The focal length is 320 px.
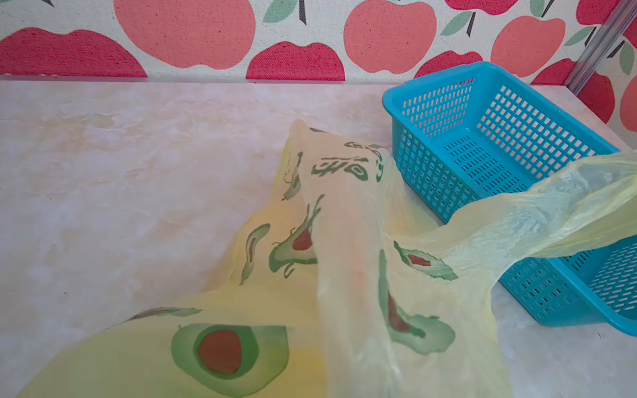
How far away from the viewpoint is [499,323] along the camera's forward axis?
0.33 m

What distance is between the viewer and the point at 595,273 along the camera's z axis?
0.37 meters

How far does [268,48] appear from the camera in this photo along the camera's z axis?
22.15 inches

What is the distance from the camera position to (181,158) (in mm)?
440

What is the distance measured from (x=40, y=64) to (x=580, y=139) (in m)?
0.79

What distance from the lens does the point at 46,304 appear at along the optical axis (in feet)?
1.05

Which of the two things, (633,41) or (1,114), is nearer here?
(1,114)

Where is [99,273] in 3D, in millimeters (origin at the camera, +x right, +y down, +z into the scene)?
(-204, 66, 341)

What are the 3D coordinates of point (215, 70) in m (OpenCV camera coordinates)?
(-0.171, -0.206, 0.574)

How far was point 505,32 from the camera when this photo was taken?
616mm

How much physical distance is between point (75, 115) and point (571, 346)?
66.4cm

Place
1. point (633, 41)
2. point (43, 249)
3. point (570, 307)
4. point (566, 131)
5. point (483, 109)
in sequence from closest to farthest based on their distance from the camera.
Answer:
point (570, 307), point (43, 249), point (566, 131), point (483, 109), point (633, 41)

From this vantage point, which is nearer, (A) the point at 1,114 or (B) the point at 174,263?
(B) the point at 174,263

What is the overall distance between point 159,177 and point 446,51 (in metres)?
0.56

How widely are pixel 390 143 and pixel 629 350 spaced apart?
39.2 cm

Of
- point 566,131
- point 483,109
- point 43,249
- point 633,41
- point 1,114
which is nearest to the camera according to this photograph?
point 43,249

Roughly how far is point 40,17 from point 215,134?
26.9cm

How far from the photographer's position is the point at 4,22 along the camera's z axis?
0.48 m

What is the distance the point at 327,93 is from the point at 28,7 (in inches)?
15.98

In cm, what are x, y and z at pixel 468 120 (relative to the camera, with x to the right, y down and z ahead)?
(26.7, -13.1, 53.3)

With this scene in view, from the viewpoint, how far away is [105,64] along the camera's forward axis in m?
0.54

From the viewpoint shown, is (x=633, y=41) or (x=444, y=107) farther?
(x=633, y=41)

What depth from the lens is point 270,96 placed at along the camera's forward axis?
0.54 m
